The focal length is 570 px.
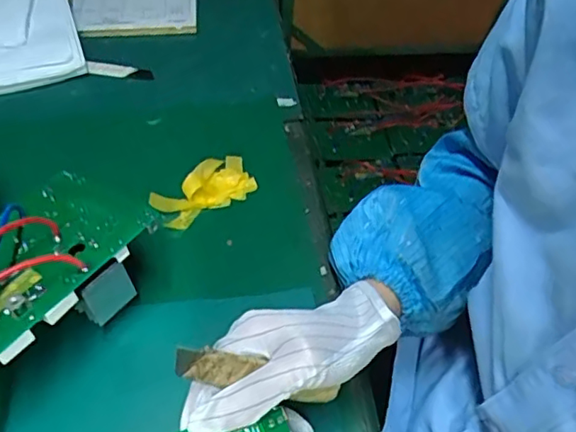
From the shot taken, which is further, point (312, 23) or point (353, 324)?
point (312, 23)

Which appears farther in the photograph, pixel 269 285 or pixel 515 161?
pixel 269 285

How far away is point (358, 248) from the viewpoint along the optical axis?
414 mm

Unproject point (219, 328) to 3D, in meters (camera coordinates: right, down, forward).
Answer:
(-0.051, 0.084, 0.424)

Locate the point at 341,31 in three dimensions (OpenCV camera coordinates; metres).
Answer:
(0.103, -0.357, 1.099)

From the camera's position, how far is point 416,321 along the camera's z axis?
0.400 metres

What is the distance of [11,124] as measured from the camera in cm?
56.6

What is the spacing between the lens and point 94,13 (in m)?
0.704

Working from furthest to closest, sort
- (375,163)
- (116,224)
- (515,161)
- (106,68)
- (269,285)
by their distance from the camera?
(375,163), (106,68), (269,285), (116,224), (515,161)

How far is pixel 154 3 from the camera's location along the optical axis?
0.751m

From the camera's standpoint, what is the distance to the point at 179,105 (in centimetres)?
61.7

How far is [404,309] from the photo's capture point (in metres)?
0.382

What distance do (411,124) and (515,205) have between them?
0.785m

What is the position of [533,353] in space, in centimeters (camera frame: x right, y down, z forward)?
(12.1, 6.7, 27.8)

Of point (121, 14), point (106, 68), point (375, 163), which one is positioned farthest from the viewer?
point (375, 163)

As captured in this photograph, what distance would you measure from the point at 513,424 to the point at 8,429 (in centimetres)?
29.9

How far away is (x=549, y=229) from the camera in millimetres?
292

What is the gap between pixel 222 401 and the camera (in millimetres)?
307

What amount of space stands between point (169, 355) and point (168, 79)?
1.170ft

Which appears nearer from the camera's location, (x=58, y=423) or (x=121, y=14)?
(x=58, y=423)

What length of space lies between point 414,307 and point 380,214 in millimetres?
72

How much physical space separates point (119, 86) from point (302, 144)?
217mm

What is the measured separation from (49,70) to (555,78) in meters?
0.521
